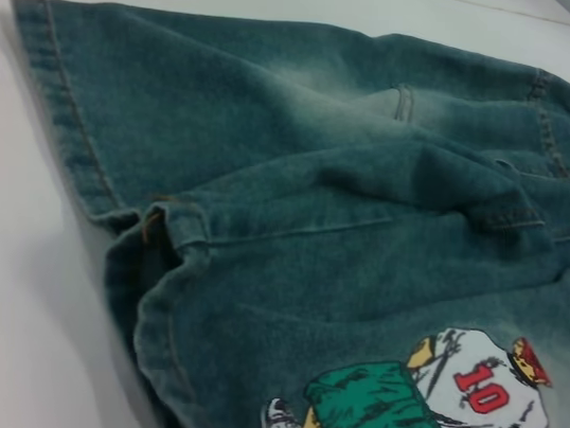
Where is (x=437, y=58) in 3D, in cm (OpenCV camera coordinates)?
(11.1, -11.3, 47.9)

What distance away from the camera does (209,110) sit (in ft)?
1.094

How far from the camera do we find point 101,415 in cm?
20.0

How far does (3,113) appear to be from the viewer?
0.893 feet

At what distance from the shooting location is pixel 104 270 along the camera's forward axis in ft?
0.764

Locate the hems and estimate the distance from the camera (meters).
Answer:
(67,122), 0.283 meters

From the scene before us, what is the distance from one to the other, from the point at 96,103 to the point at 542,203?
282 millimetres

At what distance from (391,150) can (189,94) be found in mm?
108

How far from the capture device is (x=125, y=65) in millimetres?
330

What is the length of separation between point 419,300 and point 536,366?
2.37 inches

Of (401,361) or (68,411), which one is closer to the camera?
(68,411)

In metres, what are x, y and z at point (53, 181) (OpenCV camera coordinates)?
(-0.093, -0.013, 0.258)

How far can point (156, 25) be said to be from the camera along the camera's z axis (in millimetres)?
354

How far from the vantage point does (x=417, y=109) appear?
42.2 centimetres

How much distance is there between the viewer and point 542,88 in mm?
518

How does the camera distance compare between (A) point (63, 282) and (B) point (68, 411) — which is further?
(A) point (63, 282)

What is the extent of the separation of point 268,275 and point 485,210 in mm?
149

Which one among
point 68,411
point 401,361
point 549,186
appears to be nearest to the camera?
point 68,411
